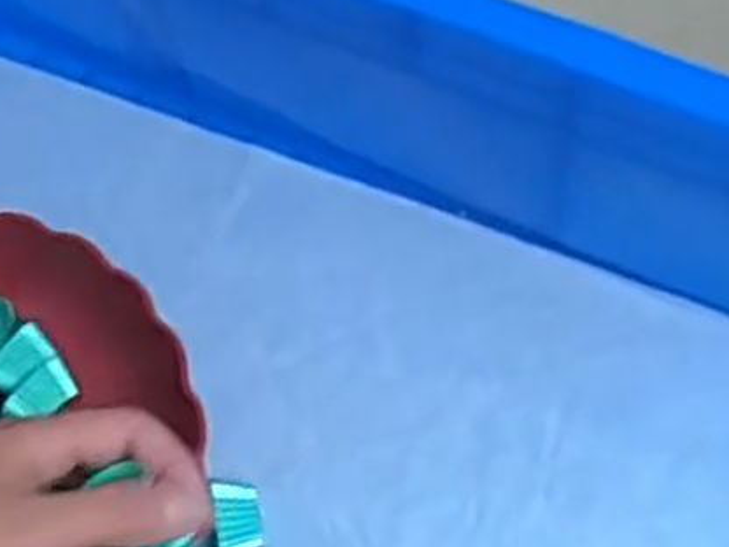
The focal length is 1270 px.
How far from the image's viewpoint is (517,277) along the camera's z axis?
559mm

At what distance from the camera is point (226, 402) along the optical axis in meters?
0.56

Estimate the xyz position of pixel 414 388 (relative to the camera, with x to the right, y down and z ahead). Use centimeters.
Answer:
(2.1, 4.9, 54.5)

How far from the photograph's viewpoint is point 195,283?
0.58m

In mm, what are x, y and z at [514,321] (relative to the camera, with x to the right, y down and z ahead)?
(64, 20, 550)

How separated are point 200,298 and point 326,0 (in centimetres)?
16.5

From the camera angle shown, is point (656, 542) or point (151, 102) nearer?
point (656, 542)

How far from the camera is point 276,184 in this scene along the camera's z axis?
594 mm

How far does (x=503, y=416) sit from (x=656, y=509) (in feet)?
0.23

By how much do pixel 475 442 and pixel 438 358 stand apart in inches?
1.54

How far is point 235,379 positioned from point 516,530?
0.14m

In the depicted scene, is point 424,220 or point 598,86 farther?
point 424,220

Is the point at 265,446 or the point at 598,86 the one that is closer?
the point at 598,86

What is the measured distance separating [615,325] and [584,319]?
13mm

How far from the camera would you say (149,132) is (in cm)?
60.9

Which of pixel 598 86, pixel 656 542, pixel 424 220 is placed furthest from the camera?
pixel 424 220

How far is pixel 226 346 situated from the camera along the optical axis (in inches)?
22.33

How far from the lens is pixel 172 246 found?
0.59 metres

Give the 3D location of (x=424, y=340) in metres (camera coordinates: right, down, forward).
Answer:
(0.026, 0.029, 0.552)

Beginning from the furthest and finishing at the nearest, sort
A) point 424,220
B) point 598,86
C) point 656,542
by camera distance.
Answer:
point 424,220 > point 656,542 > point 598,86

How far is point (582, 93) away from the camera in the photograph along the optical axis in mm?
444

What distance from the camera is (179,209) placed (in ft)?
1.96

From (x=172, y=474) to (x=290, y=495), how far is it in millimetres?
120
